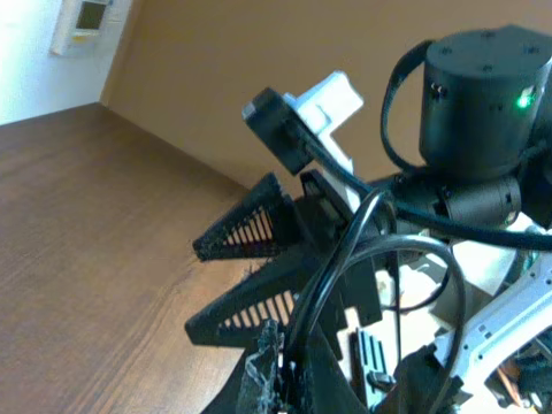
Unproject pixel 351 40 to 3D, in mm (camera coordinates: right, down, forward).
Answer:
(167, -369, 819)

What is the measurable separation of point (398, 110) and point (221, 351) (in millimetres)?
646

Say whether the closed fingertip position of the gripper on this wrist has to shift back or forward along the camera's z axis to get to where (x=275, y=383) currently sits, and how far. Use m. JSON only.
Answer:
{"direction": "back", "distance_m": 0.031}

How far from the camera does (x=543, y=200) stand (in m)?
0.221

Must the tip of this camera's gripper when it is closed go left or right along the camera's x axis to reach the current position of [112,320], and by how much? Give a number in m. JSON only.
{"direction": "left", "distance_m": 0.209}

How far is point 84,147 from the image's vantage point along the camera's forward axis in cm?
76.4

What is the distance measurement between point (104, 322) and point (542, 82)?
1.618 feet

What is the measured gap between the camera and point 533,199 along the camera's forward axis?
22.7 centimetres

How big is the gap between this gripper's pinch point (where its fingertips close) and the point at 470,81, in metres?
0.142

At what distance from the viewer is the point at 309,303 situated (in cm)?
8.8

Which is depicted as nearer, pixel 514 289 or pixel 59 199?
pixel 514 289

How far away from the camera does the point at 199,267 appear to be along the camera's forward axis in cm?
64.2

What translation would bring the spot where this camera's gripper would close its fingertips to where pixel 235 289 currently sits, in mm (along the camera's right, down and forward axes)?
(-25, 7, 93)

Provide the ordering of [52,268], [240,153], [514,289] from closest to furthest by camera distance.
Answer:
[514,289]
[52,268]
[240,153]

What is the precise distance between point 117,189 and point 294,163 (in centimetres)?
59.5

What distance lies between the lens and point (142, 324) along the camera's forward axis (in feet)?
1.613

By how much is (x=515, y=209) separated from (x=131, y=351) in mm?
431

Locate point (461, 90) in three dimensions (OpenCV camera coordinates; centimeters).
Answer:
(8.7, -5.5, 16.9)

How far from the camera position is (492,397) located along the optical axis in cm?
221.7

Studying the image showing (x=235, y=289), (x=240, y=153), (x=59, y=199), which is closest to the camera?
(x=235, y=289)

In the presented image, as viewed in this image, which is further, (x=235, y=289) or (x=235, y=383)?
(x=235, y=289)

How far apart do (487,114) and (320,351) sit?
0.499ft

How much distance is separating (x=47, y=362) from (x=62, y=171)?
1.226ft

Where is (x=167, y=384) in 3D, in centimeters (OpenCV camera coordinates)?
(-12.7, 20.8, 44.2)

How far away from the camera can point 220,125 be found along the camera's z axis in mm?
952

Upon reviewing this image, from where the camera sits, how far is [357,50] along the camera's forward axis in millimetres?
824

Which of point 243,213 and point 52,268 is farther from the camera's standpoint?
point 52,268
